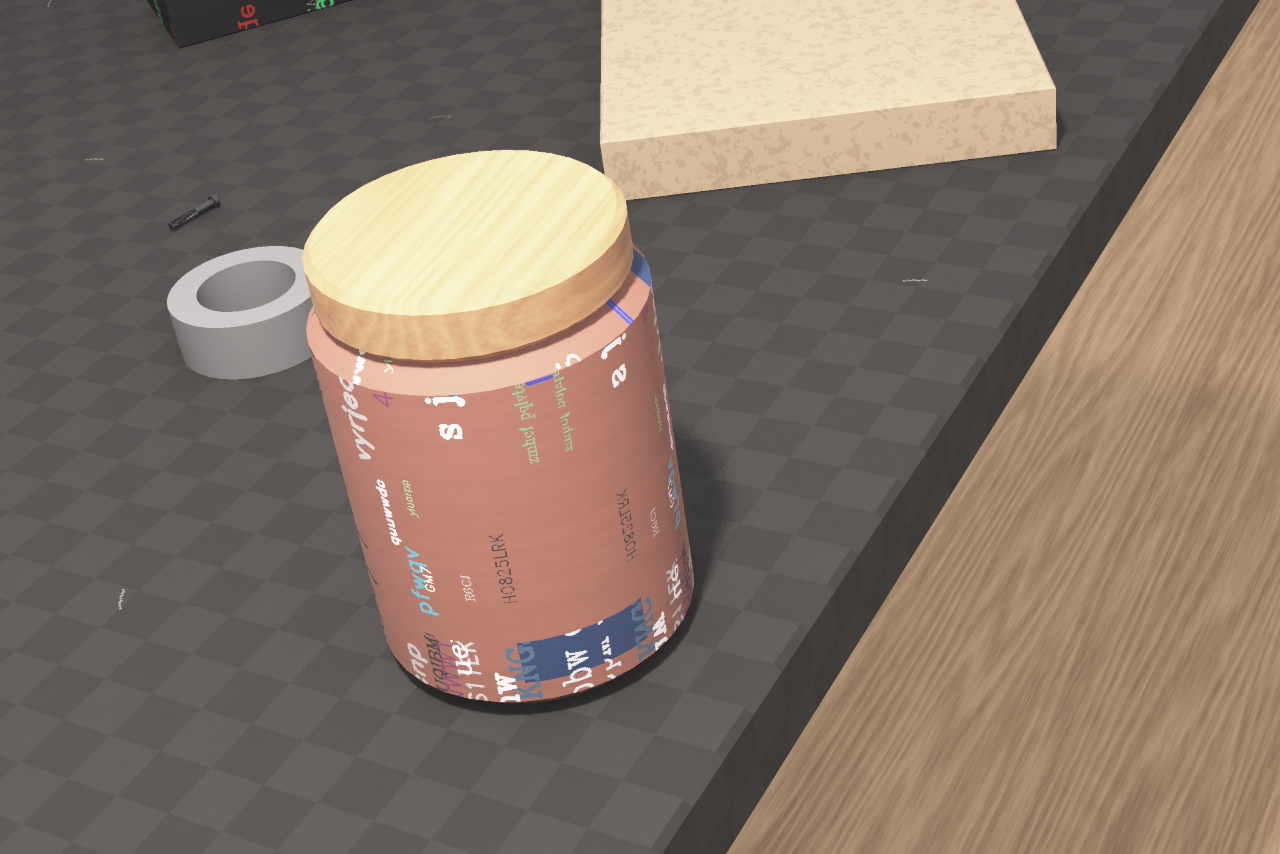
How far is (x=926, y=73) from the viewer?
2.200ft

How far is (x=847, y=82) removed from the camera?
26.49 inches

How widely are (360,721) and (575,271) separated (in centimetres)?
13.1

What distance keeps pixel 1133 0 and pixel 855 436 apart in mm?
307

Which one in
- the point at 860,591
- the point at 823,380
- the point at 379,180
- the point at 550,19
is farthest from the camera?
the point at 550,19

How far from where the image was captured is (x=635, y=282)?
0.432 meters

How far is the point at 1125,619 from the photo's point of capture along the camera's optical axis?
1.868 meters

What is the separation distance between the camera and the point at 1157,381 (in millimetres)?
2190

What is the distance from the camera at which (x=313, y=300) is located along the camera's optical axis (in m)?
0.425

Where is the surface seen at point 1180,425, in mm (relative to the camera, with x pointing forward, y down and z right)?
(2115, -2, 591)

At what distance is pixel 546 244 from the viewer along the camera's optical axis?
41.6cm

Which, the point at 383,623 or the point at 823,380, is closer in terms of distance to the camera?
the point at 383,623

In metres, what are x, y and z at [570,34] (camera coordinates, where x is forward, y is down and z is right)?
(0.802, -0.163, -0.029)

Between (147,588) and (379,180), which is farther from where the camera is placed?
(147,588)

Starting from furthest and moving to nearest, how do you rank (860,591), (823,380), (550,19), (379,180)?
(550,19) → (823,380) → (860,591) → (379,180)

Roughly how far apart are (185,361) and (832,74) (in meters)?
0.244

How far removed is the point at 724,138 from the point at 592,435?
259 millimetres

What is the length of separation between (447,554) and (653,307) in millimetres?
72

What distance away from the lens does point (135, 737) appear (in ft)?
1.552

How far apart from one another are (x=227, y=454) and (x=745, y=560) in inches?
6.61

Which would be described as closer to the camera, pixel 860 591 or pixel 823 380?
pixel 860 591

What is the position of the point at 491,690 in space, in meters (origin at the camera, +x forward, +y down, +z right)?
(0.456, 0.062, -0.035)

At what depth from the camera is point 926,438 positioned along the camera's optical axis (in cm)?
53.5
